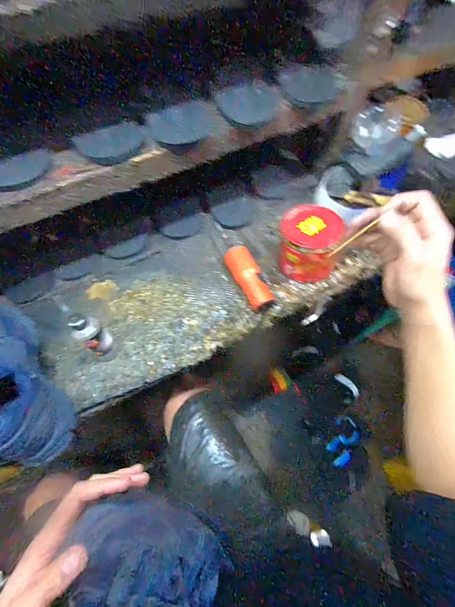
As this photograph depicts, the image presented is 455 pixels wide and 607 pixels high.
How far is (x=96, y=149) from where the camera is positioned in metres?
0.424

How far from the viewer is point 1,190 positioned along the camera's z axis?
35.9 centimetres

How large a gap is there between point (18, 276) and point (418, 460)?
630 mm

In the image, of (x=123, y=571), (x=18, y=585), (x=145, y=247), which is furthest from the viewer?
(x=145, y=247)

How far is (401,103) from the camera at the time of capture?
0.592 metres

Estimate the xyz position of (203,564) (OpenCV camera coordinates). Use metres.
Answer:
(-0.030, 0.324, 0.349)

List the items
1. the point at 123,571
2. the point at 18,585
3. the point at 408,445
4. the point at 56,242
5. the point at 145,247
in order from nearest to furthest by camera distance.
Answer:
the point at 18,585
the point at 123,571
the point at 408,445
the point at 56,242
the point at 145,247

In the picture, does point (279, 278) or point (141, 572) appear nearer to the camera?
point (141, 572)

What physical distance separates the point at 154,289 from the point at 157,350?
12.2cm

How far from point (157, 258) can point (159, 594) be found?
497mm

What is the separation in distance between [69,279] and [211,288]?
0.264 meters

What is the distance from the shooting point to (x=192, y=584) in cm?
33.5

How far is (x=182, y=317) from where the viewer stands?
50.5cm

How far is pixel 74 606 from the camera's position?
28.2 cm

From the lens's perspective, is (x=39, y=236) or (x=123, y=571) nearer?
(x=123, y=571)

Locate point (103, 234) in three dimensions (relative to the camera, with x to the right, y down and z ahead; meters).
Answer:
(-0.233, -0.129, 0.526)

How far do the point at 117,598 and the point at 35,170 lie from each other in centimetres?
51.5

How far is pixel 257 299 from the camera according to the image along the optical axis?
0.474 metres

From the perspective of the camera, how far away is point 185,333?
49.3 cm

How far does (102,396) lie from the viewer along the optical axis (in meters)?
0.453

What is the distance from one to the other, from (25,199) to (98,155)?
0.409ft

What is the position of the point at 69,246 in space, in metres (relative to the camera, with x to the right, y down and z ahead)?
(-0.279, -0.101, 0.497)

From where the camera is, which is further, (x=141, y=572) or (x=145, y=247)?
(x=145, y=247)
